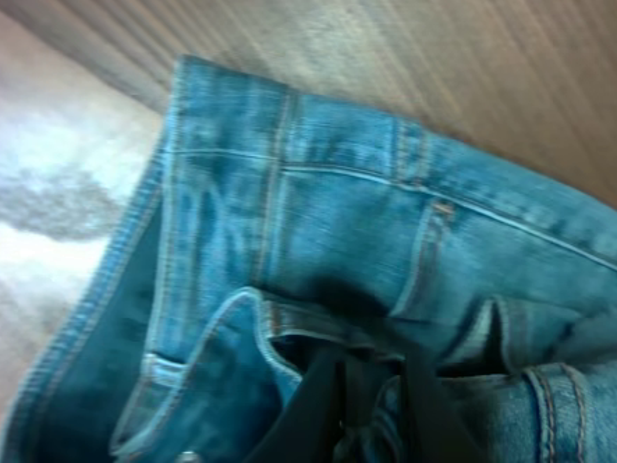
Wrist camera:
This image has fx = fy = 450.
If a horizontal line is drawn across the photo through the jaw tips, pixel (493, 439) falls below it.
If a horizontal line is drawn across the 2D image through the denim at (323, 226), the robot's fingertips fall below it.
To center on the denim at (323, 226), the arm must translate left.
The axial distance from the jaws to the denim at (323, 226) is 89 millimetres.
